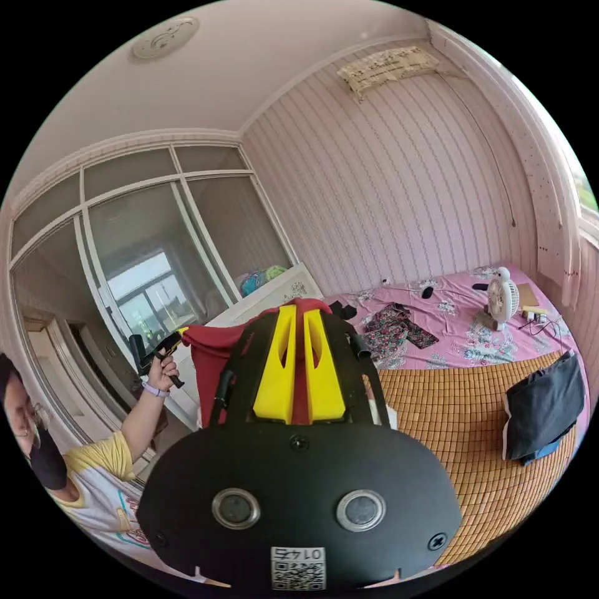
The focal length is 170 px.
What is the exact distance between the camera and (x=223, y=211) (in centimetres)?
176.9

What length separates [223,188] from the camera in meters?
1.754

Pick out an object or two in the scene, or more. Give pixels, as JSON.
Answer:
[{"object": "bed", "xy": [474, 405]}]

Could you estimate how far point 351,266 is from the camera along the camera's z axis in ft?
6.569

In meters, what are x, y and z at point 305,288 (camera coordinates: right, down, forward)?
(0.088, -0.219, 2.234)

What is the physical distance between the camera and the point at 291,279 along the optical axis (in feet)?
6.953

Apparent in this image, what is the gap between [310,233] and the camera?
2.065m

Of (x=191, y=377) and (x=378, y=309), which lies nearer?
(x=191, y=377)

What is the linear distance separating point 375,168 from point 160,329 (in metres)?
2.524

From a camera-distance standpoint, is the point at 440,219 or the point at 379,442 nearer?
the point at 379,442

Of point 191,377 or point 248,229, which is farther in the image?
point 248,229

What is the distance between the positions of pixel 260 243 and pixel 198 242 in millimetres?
823

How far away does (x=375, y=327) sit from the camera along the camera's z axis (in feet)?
4.056

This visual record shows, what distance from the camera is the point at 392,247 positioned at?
1635 mm

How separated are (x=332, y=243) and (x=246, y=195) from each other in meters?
1.321

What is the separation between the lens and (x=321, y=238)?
2.022 m

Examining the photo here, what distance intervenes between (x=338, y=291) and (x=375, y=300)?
648 millimetres

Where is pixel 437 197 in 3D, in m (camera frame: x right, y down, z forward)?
(1.303, -1.014, 1.131)
